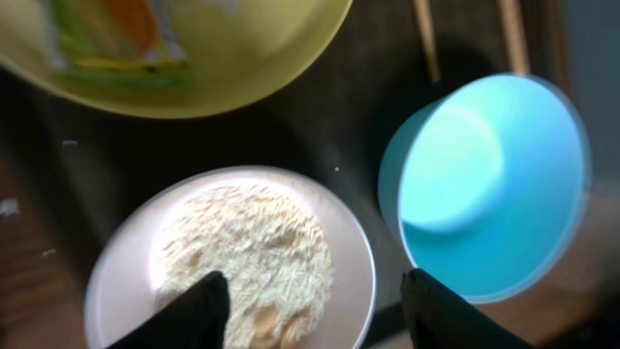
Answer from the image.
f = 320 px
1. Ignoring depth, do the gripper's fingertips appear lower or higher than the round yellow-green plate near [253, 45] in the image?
lower
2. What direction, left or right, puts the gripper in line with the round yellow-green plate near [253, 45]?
left
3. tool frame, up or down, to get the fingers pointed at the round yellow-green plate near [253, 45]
up
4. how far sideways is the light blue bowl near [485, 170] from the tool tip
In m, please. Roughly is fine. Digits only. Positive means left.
-0.12
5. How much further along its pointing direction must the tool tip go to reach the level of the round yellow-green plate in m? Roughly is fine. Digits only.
0.10
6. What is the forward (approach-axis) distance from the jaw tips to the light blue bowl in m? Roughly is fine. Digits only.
0.12
